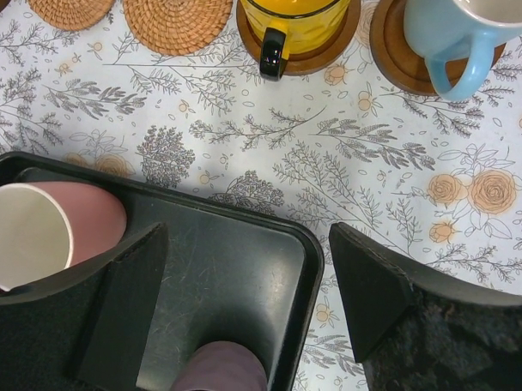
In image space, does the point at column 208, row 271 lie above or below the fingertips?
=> below
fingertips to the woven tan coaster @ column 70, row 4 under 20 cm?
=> no
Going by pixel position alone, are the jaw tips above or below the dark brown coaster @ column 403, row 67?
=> below
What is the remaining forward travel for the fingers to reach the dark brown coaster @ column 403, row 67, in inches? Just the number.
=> 7.3
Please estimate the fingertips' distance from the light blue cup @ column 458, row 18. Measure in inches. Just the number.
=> 6.9
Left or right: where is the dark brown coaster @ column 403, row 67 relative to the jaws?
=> right
